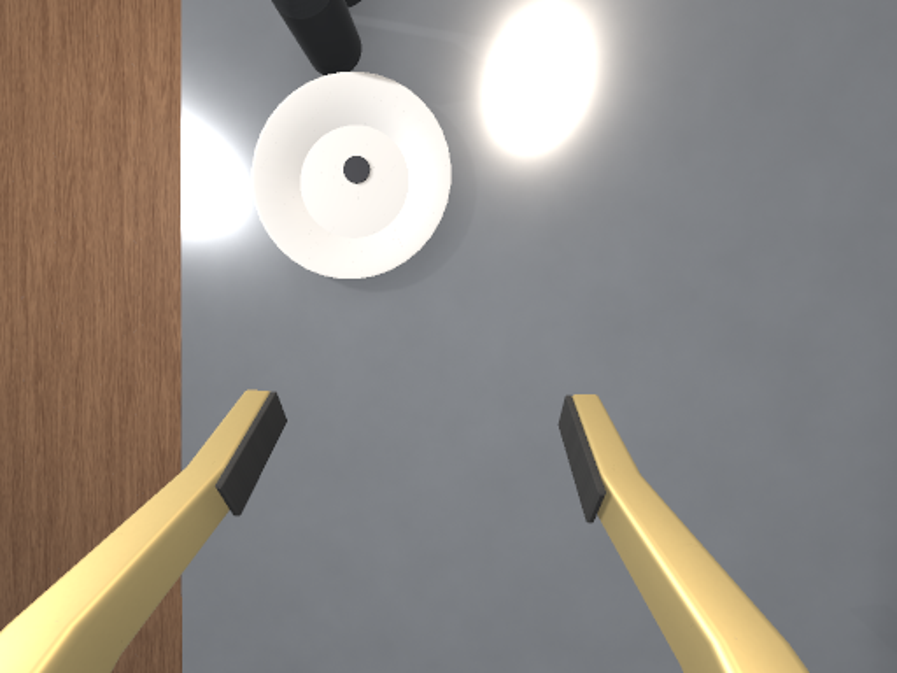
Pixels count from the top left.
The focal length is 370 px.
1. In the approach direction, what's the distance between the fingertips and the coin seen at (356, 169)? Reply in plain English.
27.5 centimeters ahead.
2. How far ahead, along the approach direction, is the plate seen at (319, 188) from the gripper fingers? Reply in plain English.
That'd be 27.0 centimeters.
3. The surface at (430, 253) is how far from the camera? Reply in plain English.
33.4 centimeters from the camera.
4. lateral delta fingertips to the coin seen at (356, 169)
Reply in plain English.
About 8.0 centimeters left, I think.
